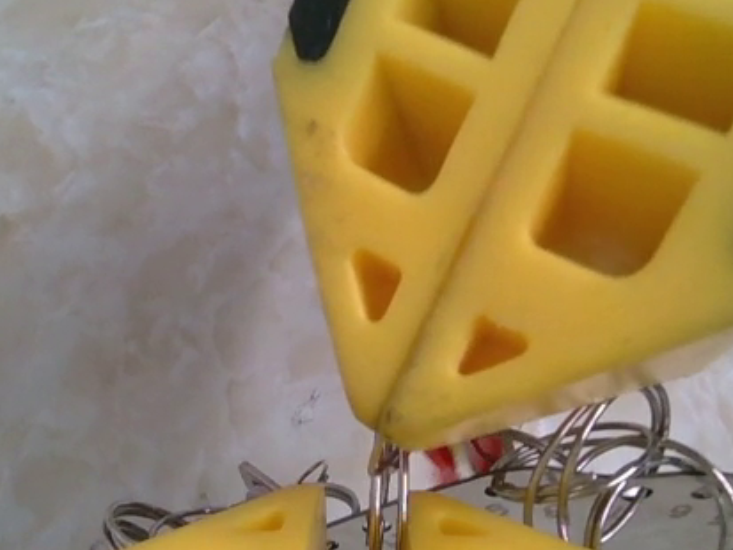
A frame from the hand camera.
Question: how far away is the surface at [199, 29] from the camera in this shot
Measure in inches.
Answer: 15

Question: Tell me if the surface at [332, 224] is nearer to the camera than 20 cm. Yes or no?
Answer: Yes.

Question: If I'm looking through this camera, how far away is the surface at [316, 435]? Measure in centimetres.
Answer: 25

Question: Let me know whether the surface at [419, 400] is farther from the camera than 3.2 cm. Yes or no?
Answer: Yes.

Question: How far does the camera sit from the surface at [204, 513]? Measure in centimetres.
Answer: 23

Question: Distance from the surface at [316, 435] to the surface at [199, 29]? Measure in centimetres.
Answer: 25

